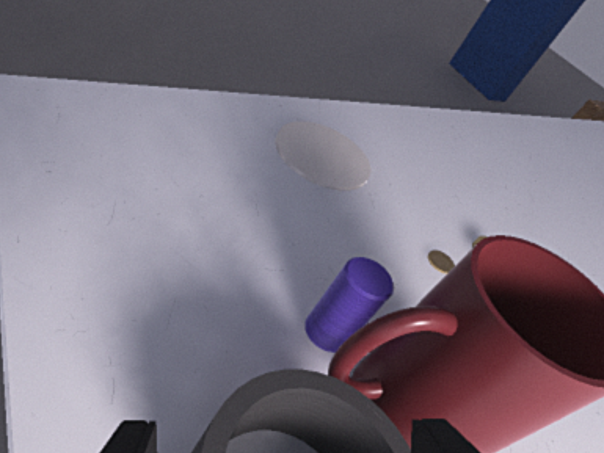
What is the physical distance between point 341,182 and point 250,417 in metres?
0.237

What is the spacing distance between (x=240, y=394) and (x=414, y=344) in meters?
0.084

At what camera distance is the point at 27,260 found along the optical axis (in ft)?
0.796

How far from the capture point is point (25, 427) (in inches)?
7.45

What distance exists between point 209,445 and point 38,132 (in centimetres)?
25.4

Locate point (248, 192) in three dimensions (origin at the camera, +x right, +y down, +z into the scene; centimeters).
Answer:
(-4.1, -2.6, 35.6)

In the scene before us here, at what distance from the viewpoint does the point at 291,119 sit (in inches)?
17.85

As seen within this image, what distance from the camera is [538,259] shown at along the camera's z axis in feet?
0.776

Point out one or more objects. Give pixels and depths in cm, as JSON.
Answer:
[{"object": "mug", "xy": [487, 355], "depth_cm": 19.1}, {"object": "coin", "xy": [440, 260], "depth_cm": 38.4}, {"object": "cylinder", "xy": [349, 303], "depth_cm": 25.2}]

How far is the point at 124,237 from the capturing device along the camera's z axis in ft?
0.919

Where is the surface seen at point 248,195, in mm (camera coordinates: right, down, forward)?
(-41, -24, 353)

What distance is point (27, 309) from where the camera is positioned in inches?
8.83

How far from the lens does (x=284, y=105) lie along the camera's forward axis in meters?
0.468

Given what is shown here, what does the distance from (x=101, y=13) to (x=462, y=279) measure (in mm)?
2406

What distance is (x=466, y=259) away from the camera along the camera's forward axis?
0.212 m
